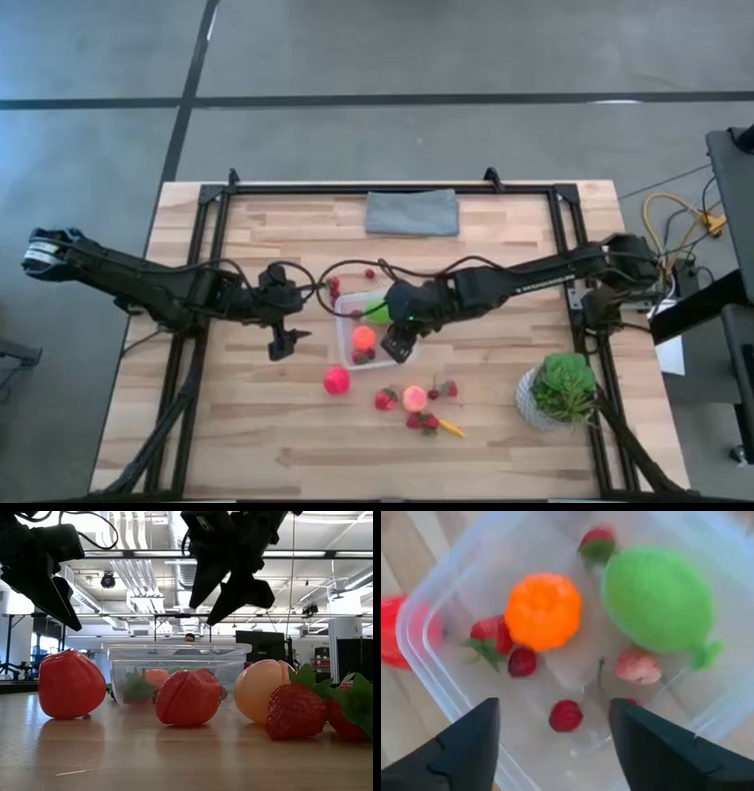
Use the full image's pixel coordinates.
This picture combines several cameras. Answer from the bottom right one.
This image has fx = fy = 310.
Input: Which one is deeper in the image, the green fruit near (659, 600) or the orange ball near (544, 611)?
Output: The orange ball, it's more distant.
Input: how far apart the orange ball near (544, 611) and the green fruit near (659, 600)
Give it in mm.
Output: Approximately 67 millimeters.
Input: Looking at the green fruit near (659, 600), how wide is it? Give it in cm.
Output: 6.7 centimeters or so.
